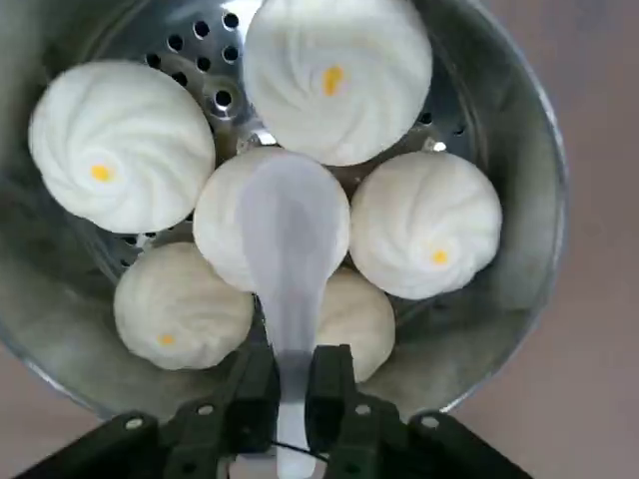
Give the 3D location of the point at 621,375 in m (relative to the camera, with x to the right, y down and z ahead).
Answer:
(0.383, 0.170, 0.491)

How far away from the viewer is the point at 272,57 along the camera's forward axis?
0.480ft

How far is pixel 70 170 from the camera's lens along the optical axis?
0.525 ft

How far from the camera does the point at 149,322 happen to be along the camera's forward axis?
0.202 metres

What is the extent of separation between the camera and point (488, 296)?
20.2cm

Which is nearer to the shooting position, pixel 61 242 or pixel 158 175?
pixel 158 175

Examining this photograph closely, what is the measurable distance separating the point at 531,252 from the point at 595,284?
32.6cm

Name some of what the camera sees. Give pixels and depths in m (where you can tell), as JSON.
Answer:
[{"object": "spoon", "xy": [288, 258]}, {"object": "steamer", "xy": [519, 151], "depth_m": 0.162}]

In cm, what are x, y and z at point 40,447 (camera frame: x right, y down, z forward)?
(-40.3, 29.2, 54.8)

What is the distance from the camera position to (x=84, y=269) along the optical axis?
23.4 cm

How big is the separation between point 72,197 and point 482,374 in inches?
8.10

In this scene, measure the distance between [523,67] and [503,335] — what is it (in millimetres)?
119

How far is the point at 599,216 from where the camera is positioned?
0.374 metres

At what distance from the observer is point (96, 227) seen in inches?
8.99

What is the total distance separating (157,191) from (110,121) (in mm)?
33

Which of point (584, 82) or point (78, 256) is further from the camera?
point (584, 82)

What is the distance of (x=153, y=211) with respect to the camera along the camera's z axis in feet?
0.584

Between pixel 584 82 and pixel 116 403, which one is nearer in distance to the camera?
pixel 116 403
